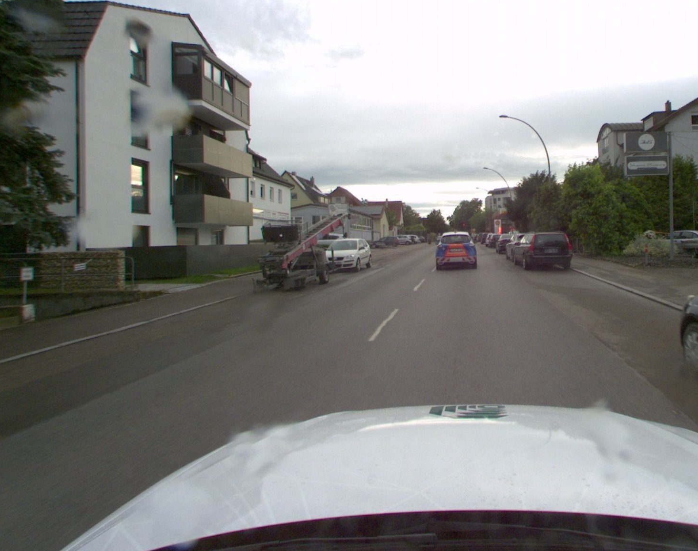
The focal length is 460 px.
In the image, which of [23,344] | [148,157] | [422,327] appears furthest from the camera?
[148,157]

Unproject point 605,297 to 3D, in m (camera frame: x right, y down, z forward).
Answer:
(5.54, 0.52, 9.10)

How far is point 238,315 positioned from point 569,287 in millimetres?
7803

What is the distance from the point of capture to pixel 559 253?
15992 mm

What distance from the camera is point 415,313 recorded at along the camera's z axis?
8.62 metres

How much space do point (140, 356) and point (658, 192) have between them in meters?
32.3

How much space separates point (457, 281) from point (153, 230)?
15.1 m

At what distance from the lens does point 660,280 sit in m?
10.9

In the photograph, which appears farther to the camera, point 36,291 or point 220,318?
point 36,291

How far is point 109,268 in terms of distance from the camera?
15500 mm

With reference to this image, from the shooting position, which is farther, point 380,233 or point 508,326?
point 380,233

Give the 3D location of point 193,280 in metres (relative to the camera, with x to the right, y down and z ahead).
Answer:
(-5.01, 0.08, 17.74)

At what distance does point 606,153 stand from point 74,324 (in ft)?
156

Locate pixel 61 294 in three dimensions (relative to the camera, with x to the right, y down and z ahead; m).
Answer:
(-7.12, 0.37, 14.31)

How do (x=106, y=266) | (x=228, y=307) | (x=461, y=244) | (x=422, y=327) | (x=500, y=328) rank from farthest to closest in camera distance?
(x=461, y=244) → (x=106, y=266) → (x=228, y=307) → (x=422, y=327) → (x=500, y=328)

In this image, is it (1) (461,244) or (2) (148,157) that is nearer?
(1) (461,244)

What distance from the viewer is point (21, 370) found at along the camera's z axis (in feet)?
23.9

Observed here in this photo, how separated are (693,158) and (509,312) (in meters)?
37.8

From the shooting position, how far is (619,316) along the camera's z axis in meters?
7.05

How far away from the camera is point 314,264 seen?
15729mm

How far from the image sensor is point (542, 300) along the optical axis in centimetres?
904

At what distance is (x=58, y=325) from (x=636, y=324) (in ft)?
34.4

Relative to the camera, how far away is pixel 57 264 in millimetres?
15821
